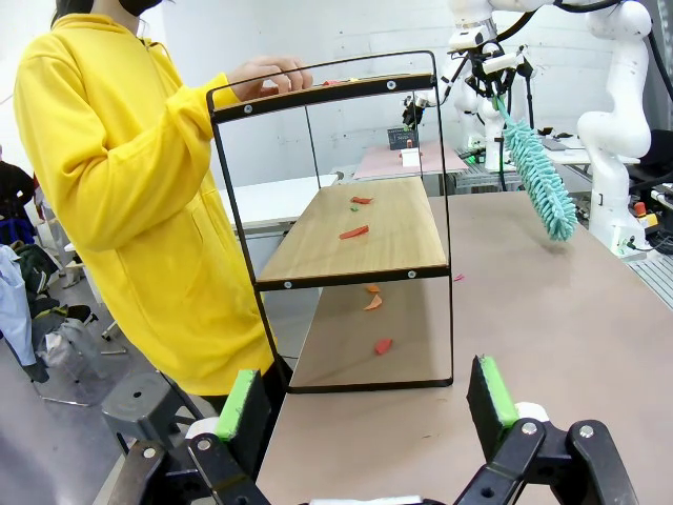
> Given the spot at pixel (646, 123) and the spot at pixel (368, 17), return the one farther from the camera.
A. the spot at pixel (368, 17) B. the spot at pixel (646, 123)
A. the spot at pixel (368, 17)
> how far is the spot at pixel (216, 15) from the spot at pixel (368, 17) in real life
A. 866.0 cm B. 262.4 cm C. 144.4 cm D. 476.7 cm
C. 144.4 cm
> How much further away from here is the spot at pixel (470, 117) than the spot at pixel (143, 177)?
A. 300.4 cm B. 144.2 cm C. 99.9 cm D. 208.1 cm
D. 208.1 cm
